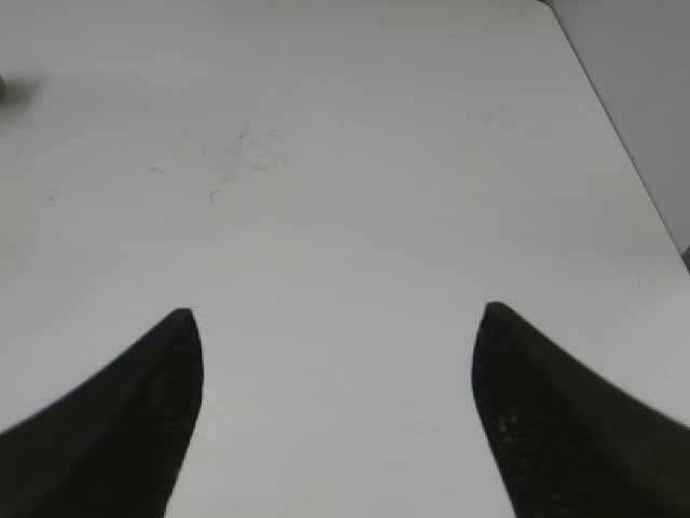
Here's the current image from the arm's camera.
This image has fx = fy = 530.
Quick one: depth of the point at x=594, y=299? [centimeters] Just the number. 38.1
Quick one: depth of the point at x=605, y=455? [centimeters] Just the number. 7.0
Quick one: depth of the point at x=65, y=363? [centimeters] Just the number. 33.3
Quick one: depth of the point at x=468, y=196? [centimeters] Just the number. 43.4
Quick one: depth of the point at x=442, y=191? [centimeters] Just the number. 43.6
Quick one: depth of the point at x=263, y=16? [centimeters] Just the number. 58.1
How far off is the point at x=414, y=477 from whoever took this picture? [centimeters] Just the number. 30.2
